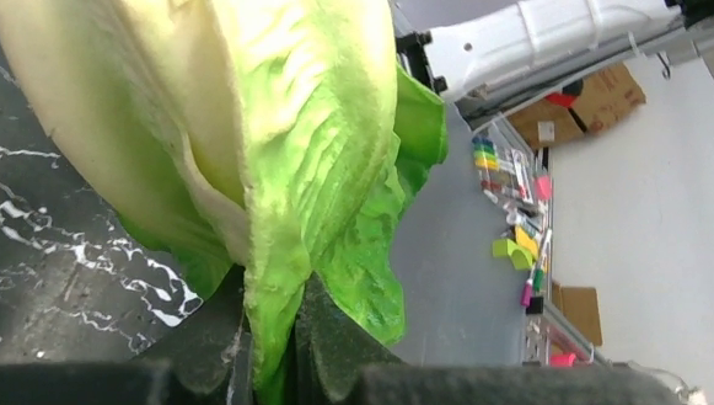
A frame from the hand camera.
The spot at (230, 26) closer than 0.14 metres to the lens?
yes
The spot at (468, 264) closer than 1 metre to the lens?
yes
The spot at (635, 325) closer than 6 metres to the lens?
yes
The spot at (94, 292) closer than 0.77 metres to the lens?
yes
